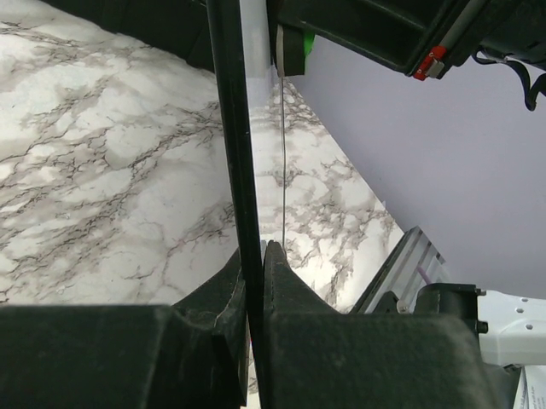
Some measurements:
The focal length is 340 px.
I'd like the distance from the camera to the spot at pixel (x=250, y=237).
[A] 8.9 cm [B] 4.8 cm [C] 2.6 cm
A
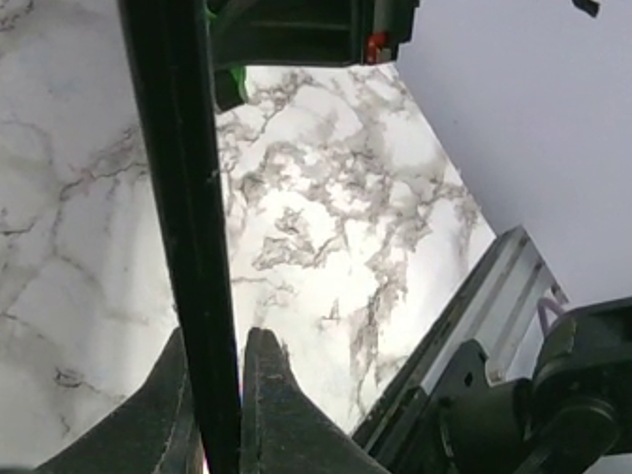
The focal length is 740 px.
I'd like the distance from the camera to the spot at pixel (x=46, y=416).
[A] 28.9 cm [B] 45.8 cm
A
